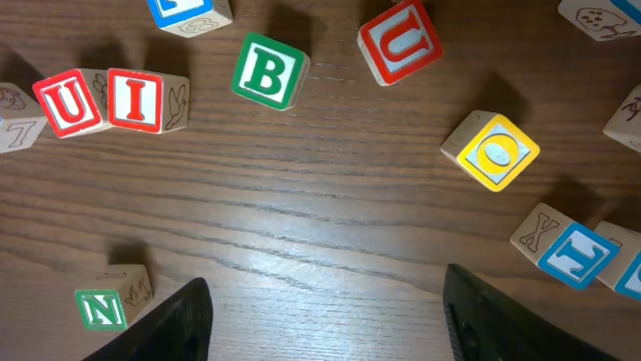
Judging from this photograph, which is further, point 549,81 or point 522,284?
point 522,284

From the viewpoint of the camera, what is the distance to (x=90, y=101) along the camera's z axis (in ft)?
0.550

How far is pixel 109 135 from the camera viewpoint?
0.204 m

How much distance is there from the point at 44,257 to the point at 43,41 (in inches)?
5.83

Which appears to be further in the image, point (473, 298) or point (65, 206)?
point (65, 206)

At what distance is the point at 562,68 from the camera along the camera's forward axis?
17.3 centimetres

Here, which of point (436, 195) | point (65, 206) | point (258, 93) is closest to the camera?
point (258, 93)

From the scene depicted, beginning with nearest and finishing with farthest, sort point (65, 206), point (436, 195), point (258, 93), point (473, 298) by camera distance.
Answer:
point (473, 298) < point (258, 93) < point (436, 195) < point (65, 206)

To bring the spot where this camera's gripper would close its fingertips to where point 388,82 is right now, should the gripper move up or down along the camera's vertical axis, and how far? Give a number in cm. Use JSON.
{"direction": "up", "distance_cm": 8.1}

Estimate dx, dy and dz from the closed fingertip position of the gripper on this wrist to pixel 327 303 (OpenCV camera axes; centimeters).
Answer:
(0.7, 5.1, 12.9)

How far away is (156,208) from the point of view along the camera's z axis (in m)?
0.215

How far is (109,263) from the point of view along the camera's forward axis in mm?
230

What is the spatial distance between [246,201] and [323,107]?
76mm

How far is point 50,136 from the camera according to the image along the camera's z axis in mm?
207

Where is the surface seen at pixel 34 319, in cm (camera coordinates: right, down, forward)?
(-21.8, 10.8, 24.9)

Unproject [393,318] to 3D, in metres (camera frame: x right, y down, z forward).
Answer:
(0.052, 0.096, 0.223)

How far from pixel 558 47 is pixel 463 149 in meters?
0.079

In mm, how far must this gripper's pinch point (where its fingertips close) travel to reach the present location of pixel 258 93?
105

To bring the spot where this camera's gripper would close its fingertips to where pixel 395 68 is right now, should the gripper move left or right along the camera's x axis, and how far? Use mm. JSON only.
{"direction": "right", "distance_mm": 37}

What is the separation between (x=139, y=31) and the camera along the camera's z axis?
0.608 feet

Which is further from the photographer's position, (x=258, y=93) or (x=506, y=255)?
(x=506, y=255)

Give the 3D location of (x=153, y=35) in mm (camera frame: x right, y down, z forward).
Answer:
(-94, -82, 185)

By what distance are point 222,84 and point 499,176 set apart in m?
0.158

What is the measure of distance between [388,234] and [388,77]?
0.099 metres

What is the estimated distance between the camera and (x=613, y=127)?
6.82 inches

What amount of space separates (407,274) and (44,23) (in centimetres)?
26.8

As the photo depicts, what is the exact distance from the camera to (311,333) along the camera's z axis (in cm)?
23.2
